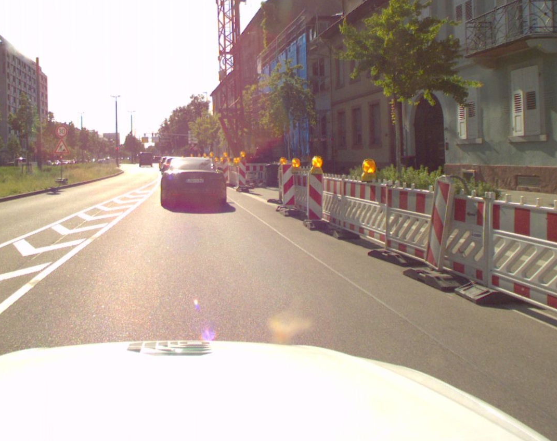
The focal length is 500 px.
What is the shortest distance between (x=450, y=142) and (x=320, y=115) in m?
11.7

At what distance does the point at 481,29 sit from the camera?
1814 cm

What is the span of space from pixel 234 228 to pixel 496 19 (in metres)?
12.2

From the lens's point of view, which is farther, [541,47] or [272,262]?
[541,47]

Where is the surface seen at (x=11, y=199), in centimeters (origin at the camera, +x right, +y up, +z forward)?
(-901, 58, 1556)

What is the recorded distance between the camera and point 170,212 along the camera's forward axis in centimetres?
1317

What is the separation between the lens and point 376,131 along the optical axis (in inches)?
1058

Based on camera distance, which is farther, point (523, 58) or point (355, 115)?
point (355, 115)

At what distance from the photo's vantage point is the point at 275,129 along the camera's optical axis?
28.4 meters

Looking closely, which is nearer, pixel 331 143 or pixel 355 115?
pixel 355 115

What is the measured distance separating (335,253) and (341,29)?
897 centimetres

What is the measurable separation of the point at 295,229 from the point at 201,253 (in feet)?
10.3

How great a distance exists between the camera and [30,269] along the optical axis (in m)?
6.36

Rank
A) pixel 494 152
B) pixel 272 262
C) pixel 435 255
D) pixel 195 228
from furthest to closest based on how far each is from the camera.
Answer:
1. pixel 494 152
2. pixel 195 228
3. pixel 272 262
4. pixel 435 255

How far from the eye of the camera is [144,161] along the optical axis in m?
73.2

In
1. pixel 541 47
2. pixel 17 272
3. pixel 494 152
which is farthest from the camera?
pixel 494 152

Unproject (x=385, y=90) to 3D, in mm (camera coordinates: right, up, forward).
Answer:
(3257, 4168, 17099)

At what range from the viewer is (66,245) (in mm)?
8136

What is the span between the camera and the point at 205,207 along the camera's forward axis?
14.4m

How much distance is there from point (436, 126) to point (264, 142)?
42.3 feet

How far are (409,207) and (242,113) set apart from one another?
3078 cm

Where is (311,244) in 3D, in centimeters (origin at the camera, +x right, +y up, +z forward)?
(45, -37, 896)

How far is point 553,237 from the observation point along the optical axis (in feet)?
17.2
